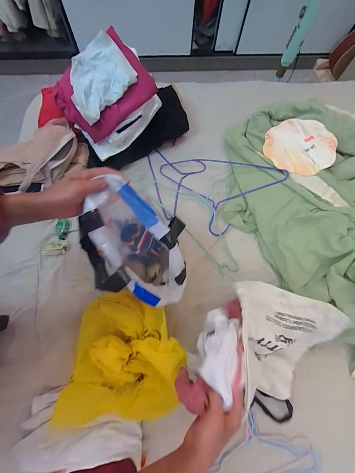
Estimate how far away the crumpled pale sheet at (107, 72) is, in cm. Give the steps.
Edges: (72, 101), (123, 54)
Real size ~ 18.3 cm
Size in pixels = sqrt((123 - 72)**2 + (101 - 54)**2) = 69 px
Focal length ~ 210 px
Depth = focal length * real size / size in pixels = 210 * 18.3 / 69 = 55.7 cm
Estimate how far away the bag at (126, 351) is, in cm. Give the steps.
Edges: (126, 290), (127, 419)
Real size ~ 28.3 cm
Size in pixels = sqrt((127 - 126)**2 + (419 - 290)**2) = 129 px
Depth = focal length * real size / size in pixels = 210 * 28.3 / 129 = 46.1 cm
